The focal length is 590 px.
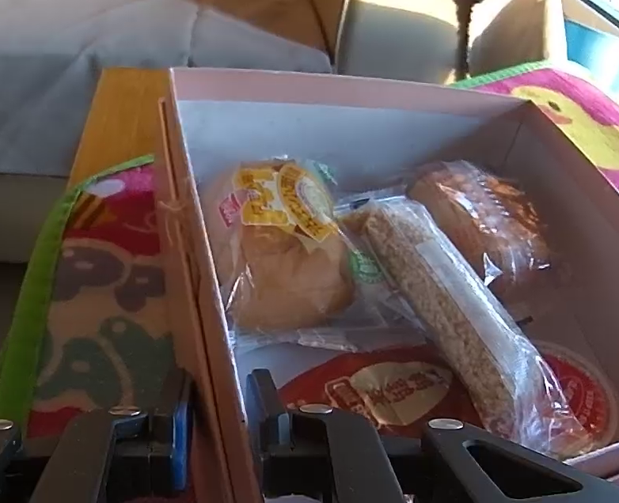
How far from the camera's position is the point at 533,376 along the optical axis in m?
0.190

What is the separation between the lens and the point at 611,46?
1.210 meters

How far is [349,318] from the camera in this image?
21.9cm

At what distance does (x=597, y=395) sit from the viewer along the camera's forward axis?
8.46 inches

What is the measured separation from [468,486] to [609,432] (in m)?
0.158

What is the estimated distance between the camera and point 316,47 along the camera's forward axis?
685 millimetres

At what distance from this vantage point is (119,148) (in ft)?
1.016

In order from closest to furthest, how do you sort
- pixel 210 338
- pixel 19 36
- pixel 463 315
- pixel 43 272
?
pixel 210 338 → pixel 463 315 → pixel 43 272 → pixel 19 36

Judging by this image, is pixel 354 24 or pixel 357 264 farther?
pixel 354 24

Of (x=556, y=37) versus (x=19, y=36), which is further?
(x=556, y=37)

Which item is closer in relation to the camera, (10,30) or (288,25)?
(10,30)

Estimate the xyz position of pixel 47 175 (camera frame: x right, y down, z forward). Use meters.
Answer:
(-0.330, -0.096, 0.694)

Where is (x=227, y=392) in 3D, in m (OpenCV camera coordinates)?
(-0.017, 0.031, 0.126)

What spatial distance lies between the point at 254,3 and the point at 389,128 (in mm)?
552

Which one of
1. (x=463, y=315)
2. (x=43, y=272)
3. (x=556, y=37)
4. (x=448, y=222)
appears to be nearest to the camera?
(x=463, y=315)

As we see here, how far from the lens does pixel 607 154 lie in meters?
0.444

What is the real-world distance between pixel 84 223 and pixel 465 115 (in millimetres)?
191

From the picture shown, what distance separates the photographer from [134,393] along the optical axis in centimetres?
19.0

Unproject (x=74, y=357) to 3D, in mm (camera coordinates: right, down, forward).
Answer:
(-82, 38, 196)

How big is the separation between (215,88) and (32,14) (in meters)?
0.519

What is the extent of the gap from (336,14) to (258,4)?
0.431 ft

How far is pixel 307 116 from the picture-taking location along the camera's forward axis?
0.259 metres

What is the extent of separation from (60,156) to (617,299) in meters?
0.641
